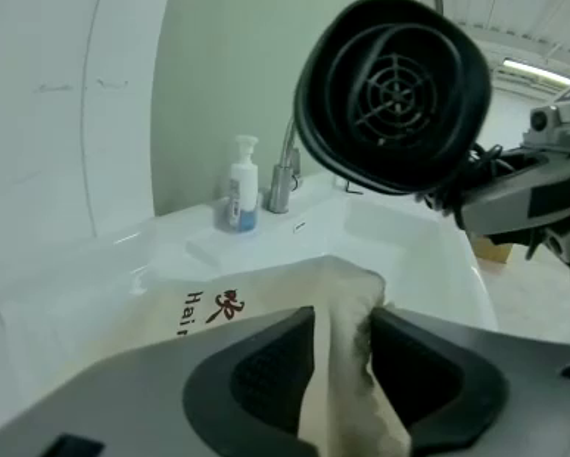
Of point (245, 81) and point (203, 257), is the latter farther from the camera? Write 1 for yes and 0 for no.
0
I'd like the distance from the camera to point (501, 294). Measure in cm. Reply in plain English.
The camera is separated from point (501, 294) by 140.5 centimetres.
Are the camera and point (183, 83) separated by more than 20 centimetres? Write 1 for yes and 0 for no.
1
which of point (318, 176) and point (265, 202) does the camera see from farther away
Reply in plain English.
Depth comparison of point (318, 176) and point (265, 202): the farther is point (318, 176).
Give me the range from the camera to point (258, 33). Measure in cm. Reply in plain English.
The camera's distance to point (258, 33) comes out to 50.2 centimetres.
Please estimate how far point (203, 257) lies from point (183, 83). Measure in cm. Reply in plain English.
In the real scene, point (203, 257) and point (183, 83) are separated by 37.5 centimetres, point to point.
